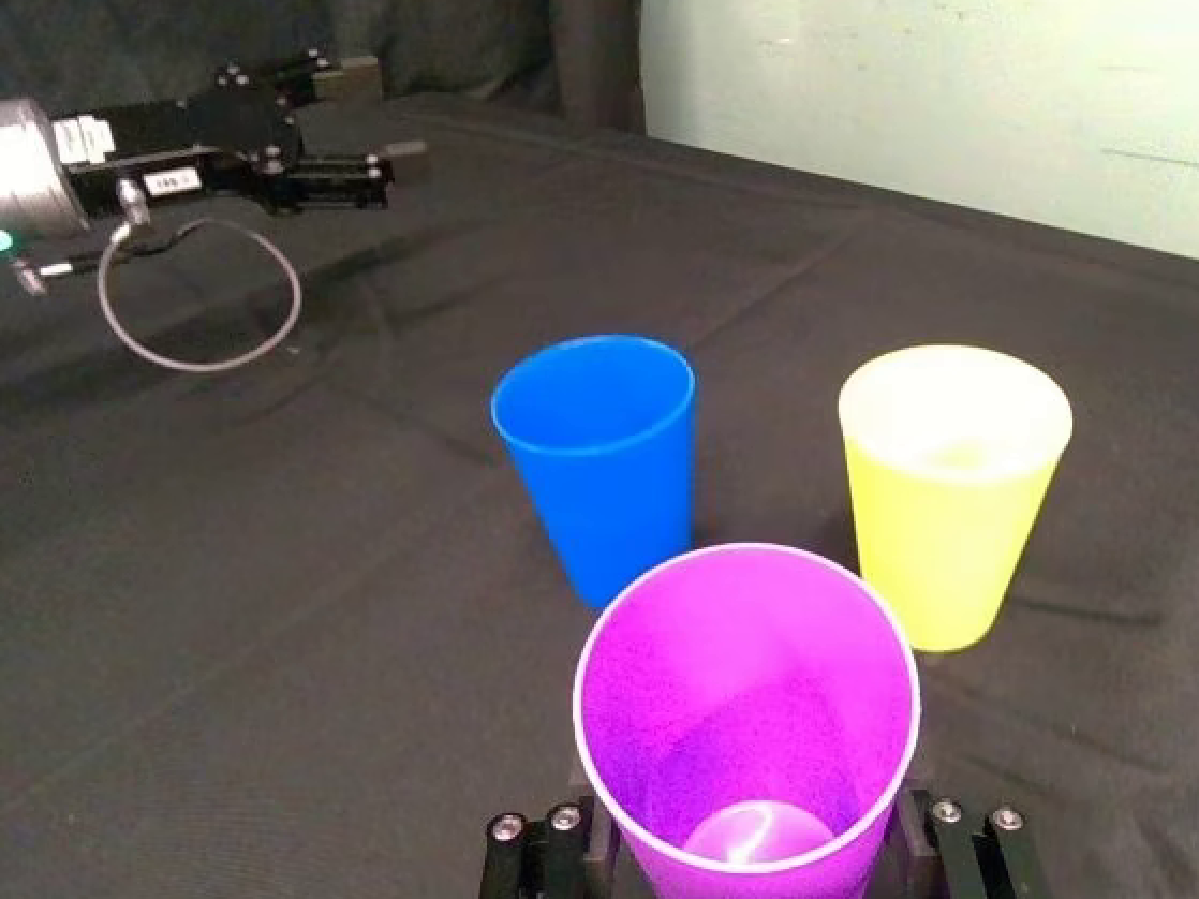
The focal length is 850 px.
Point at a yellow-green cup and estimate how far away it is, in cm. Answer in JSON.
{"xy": [955, 428], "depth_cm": 27.0}
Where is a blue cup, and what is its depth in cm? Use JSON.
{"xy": [593, 417], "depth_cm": 29.7}
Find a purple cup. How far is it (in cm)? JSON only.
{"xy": [745, 696], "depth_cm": 18.2}
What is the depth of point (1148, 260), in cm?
45.7
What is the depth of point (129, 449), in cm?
41.1
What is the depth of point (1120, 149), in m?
0.700
